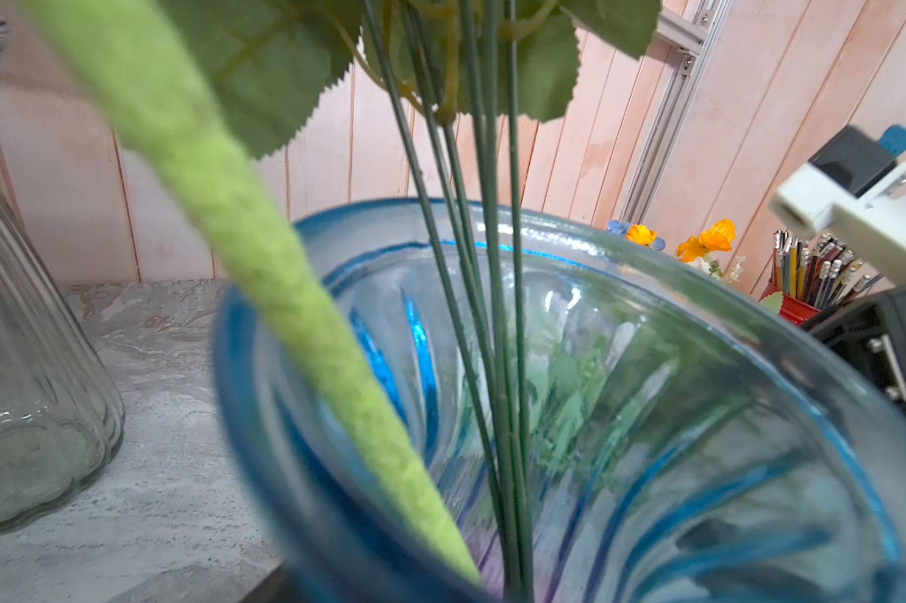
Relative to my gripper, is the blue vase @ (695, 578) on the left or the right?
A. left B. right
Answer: B. right
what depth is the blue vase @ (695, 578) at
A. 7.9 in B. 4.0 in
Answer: B. 4.0 in
